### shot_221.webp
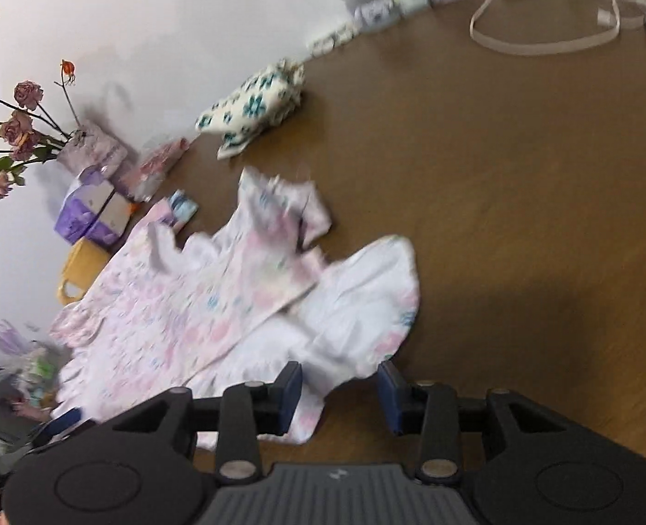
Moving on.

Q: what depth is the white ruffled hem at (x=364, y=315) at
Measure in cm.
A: 16.9 centimeters.
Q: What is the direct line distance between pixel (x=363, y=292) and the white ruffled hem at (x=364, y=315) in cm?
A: 1.6 centimeters.
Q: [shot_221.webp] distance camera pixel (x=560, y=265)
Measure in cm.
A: 14.9 centimeters.
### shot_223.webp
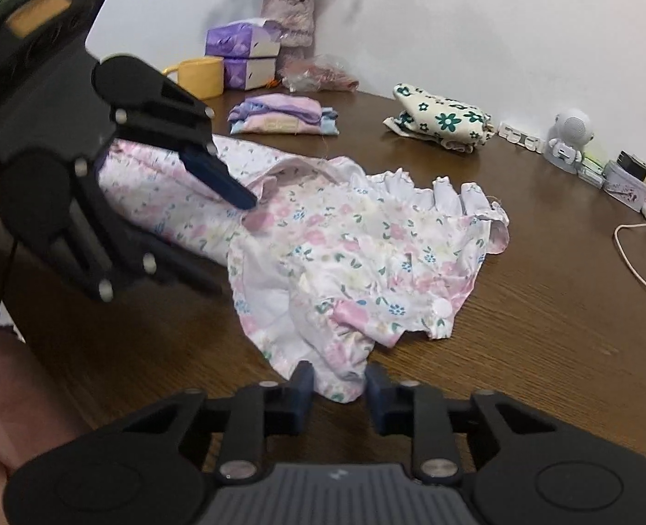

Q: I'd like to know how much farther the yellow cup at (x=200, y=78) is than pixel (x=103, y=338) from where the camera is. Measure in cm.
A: 39.4 centimeters.
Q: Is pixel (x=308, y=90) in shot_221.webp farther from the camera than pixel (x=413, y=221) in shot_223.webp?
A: Yes.
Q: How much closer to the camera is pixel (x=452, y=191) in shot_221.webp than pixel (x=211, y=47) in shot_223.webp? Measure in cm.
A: 40.0 centimeters.
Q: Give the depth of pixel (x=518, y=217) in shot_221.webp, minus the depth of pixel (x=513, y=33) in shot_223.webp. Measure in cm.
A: -34.0 centimeters.
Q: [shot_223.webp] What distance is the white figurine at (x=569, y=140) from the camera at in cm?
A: 52.7 centimeters.
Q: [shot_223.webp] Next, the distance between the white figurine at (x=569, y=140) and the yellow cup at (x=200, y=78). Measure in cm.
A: 73.4 centimeters.
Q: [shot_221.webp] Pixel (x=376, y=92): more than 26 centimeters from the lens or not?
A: Yes.
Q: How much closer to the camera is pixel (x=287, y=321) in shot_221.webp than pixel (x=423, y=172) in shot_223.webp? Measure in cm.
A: 20.1 centimeters.
